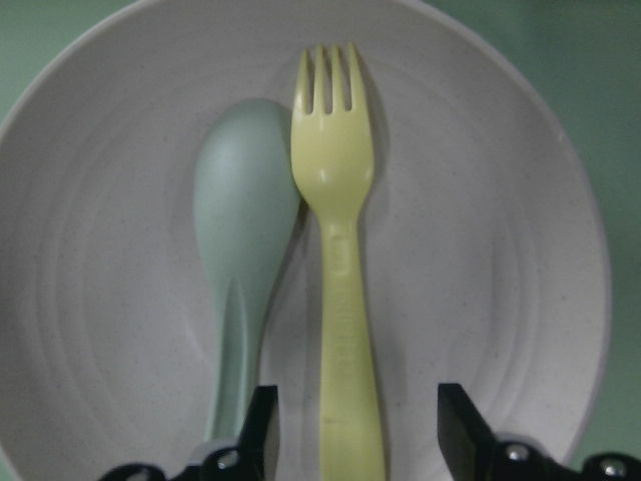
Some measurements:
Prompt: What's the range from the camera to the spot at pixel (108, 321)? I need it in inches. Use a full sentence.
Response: The camera depth at the spot at pixel (108, 321) is 6.5 inches.

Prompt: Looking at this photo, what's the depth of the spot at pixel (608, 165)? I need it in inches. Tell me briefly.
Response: The spot at pixel (608, 165) sits 6.3 inches from the camera.

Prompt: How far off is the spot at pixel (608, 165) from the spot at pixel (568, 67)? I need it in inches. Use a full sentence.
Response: The actual distance between the spot at pixel (568, 67) and the spot at pixel (608, 165) is close to 1.4 inches.

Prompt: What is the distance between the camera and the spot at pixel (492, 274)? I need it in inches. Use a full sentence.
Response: The distance from the camera to the spot at pixel (492, 274) is 6.3 inches.

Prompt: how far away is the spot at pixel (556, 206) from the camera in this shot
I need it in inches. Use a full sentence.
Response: Measured from the camera, the spot at pixel (556, 206) is 5.6 inches away.

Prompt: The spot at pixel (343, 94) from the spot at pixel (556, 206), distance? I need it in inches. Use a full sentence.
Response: The distance from the spot at pixel (343, 94) to the spot at pixel (556, 206) is 3.0 inches.

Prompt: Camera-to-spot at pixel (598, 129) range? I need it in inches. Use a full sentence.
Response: The z-distance from the camera to the spot at pixel (598, 129) is 6.3 inches.

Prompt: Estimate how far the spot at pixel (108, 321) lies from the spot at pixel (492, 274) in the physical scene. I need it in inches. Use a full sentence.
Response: The actual distance between the spot at pixel (492, 274) and the spot at pixel (108, 321) is close to 5.3 inches.

